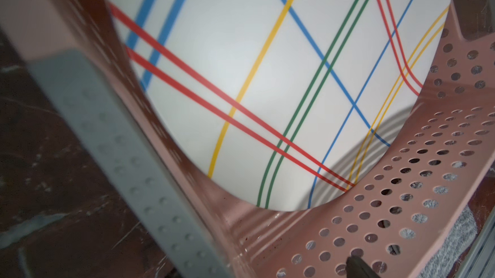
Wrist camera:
Gripper-to-grey dimpled strip at x=129, y=169 alignment offset, please. I need it in cm. Roughly is fine.
Left 4 cm / up 6 cm.
